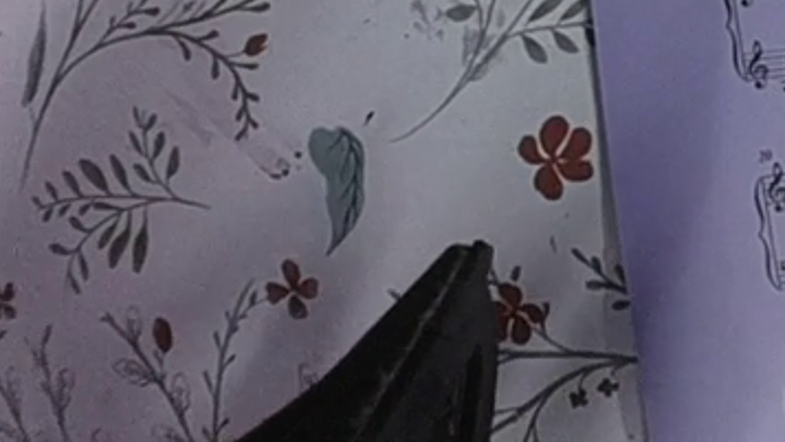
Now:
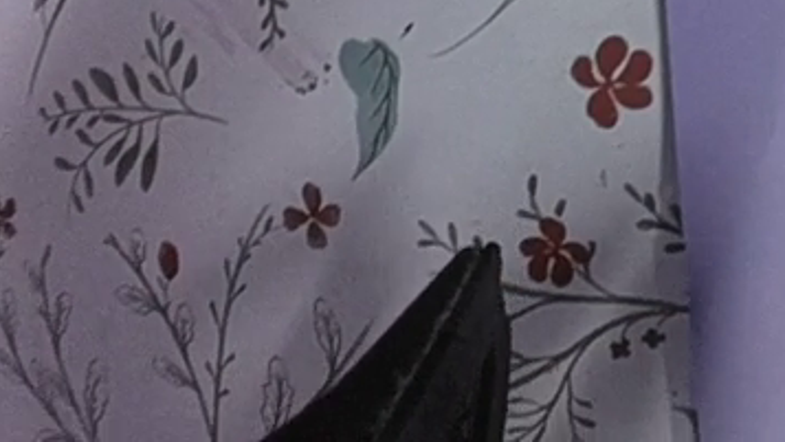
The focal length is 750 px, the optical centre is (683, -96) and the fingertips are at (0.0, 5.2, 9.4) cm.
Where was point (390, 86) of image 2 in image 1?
[356, 170]
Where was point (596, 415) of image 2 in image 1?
out of view
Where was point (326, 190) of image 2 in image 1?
[303, 265]
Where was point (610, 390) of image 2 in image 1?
[571, 436]
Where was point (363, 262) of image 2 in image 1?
[341, 329]
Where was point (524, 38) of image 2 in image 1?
[474, 121]
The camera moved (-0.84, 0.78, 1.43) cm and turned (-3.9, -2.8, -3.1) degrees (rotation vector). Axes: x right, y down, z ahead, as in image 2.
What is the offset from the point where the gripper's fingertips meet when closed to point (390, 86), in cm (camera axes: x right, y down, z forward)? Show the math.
In image 1: (356, 170)
Lens distortion: too large to triangulate
Depth by eye ≈ 14.0 cm
Right of the camera ≈ -5.9 cm
Down from the camera ≈ 3.7 cm
From the fingertips = (right, down, depth) − fingertips = (-5.9, 3.7, 14.0) − (0.0, 5.2, 9.4) = (-5.9, -1.5, 4.6) cm
Between the fingers? no
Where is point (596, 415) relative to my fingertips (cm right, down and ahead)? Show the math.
In image 1: out of view, so can't triangulate
Depth by eye ≈ 11.9 cm
Right of the camera ≈ -1.7 cm
Down from the camera ≈ 9.7 cm
From the fingertips = (right, down, depth) − fingertips = (-1.7, 9.7, 11.9) − (0.0, 5.2, 9.4) = (-1.7, 4.5, 2.5) cm
Between the fingers? no
